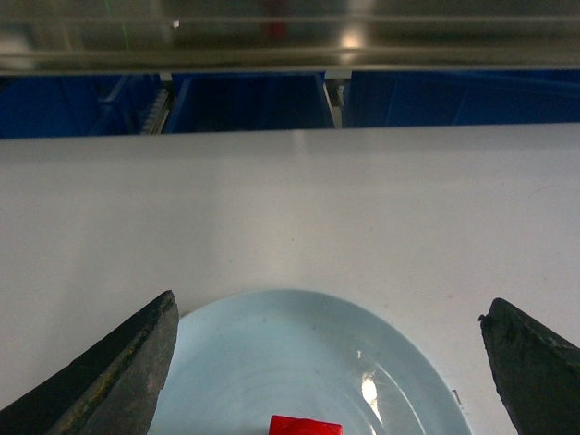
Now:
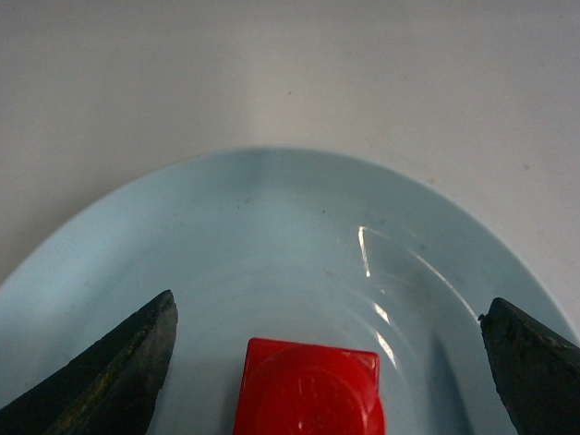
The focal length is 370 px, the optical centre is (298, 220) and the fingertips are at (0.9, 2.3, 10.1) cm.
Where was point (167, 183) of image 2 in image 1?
[213, 310]
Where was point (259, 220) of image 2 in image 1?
[272, 333]
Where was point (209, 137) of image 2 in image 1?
[237, 271]
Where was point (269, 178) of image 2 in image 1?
[279, 306]
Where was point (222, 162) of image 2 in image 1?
[250, 296]
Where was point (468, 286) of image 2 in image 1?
[407, 383]
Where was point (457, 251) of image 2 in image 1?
[399, 359]
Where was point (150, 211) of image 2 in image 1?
[202, 328]
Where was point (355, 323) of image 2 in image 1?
[334, 407]
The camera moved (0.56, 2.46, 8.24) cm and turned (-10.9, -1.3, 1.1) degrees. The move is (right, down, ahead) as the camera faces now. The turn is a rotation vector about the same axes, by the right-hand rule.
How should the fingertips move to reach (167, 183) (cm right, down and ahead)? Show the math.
Match in image 1: (213, 310)
Lens distortion: small
Corrected for the turn = (213, 310) rotated by (10.9, 1.3, -1.1) degrees = (225, 239)
Disparity in x = 225 - 167 = 58 px
Pixels from centre = 225 - 298 = -73 px
Depth = (focal length * move right - pixels from centre * move ahead) / disparity = (370 * 0.56 - (-73) * 8.24) / 58 = (207.2 - (-601.52)) / 58 = 808.72 / 58 = 13.9 cm
Right of the camera = (x - centre x) * depth / focal length = (167 - 298) * 13.9 / 370 = -4.9 cm
Down from the camera = (y - centre y) * depth / focal length = (183 - 220) * 13.9 / 370 = -1.4 cm
Offset = (right, down, depth) - fingertips = (-4.9, -1.4, 13.9) - (0.9, 2.3, 10.1) = (-5.8, -3.7, 3.8) cm
If I closed now, would that point be between the fingertips? no
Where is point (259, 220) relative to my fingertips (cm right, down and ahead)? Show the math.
Match in image 1: (272, 333)
Lens distortion: small
Corrected for the turn = (272, 333) rotated by (10.9, 1.3, -1.1) degrees = (283, 260)
Disparity in y = 260 - 220 = 40 px
Pixels from centre = 260 - 220 = 40 px
Depth = (focal length * move down - pixels from centre * move ahead) / disparity = (370 * 2.46 - 40 * 8.24) / 40 = (910.2 - 329.6) / 40 = 580.6 / 40 = 14.5 cm
Right of the camera = (x - centre x) * depth / focal length = (259 - 298) * 14.5 / 370 = -1.5 cm
Down from the camera = (y - centre y) * depth / focal length = (220 - 220) * 14.5 / 370 = 0.0 cm
Offset = (right, down, depth) - fingertips = (-1.5, 0.0, 14.5) - (0.9, 2.3, 10.1) = (-2.4, -2.3, 4.4) cm
If I closed now, would that point be between the fingertips? no
